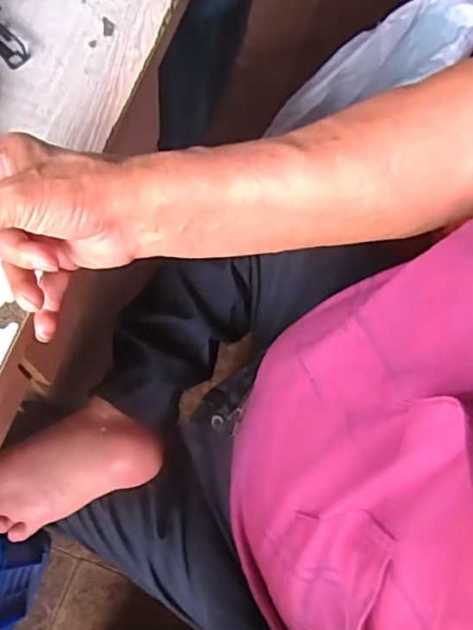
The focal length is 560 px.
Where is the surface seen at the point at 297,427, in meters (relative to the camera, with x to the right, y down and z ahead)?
(0.039, 0.074, 0.363)

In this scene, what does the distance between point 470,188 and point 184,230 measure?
16.9cm

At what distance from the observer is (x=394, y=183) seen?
342mm

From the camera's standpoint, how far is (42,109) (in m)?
0.44

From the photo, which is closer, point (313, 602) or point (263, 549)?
point (313, 602)

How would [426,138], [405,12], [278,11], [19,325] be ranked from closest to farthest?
[426,138] < [19,325] < [405,12] < [278,11]

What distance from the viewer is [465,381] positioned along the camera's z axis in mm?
249

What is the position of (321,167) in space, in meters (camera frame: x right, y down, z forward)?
(0.047, -0.082, 0.335)

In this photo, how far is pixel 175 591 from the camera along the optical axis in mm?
492

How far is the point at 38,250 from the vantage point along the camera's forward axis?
343mm

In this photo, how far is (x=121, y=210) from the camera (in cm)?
32.6

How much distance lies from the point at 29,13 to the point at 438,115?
342 mm

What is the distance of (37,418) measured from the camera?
603mm

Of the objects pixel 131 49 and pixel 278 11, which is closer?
pixel 131 49

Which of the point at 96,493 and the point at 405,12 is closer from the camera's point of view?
the point at 96,493

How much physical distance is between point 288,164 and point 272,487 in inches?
8.17

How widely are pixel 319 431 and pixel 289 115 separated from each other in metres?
0.67

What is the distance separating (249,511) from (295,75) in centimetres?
138.7

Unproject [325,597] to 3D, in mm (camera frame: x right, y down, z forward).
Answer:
(56, 177, 336)

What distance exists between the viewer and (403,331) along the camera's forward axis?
1.019 ft

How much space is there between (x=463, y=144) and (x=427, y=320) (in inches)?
4.30

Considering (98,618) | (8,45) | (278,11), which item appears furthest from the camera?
(278,11)

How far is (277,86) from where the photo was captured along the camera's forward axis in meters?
1.54
